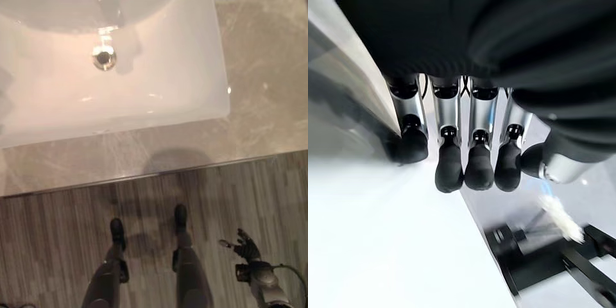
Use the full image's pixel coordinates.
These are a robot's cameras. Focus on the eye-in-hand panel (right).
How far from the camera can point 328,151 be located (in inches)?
2.71

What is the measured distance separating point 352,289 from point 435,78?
0.095 metres

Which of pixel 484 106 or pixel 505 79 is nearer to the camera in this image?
pixel 505 79

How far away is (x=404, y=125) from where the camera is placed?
12.7cm

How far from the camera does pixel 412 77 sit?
0.101m

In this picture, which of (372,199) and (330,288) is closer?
(330,288)

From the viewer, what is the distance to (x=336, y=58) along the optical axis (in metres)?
0.106

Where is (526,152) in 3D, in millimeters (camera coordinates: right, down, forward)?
(41, 0, 126)

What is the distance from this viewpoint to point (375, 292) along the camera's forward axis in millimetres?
57

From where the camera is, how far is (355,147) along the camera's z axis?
9.4 centimetres

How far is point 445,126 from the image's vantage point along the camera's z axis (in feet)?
0.474

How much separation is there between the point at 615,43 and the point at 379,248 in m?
0.081

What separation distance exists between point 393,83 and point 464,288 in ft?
0.416

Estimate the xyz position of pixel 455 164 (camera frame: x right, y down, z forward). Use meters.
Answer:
(-0.004, 0.007, 0.133)

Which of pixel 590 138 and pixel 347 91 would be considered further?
pixel 347 91

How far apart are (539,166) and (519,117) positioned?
0.106 feet

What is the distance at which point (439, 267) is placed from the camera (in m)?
0.101
